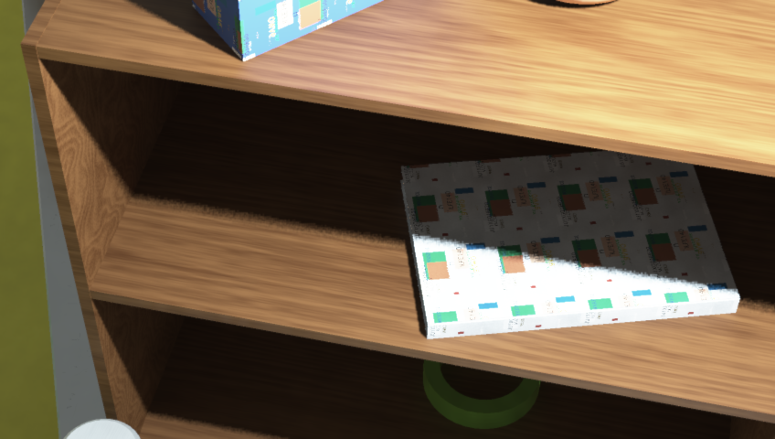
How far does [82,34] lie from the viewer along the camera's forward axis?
88.8 centimetres

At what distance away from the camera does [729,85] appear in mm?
867

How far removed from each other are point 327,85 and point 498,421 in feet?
1.591

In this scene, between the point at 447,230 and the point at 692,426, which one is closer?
the point at 447,230

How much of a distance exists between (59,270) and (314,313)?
0.426 meters

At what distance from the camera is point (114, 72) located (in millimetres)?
1031

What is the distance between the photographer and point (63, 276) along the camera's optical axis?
1378mm

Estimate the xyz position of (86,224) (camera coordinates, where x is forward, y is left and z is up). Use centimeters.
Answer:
(102.6, 21.2, -0.4)

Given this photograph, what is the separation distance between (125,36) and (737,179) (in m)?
0.506

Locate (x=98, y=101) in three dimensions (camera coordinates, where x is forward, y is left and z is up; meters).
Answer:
(1.007, 0.200, 0.081)

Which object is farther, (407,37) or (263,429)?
(263,429)

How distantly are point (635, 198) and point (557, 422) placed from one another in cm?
25.6

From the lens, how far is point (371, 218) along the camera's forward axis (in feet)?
3.631

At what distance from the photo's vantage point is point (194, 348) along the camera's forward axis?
1313 millimetres

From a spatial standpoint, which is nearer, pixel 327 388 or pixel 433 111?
pixel 433 111

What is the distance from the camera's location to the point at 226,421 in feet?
4.142

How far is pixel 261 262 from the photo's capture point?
3.531 ft
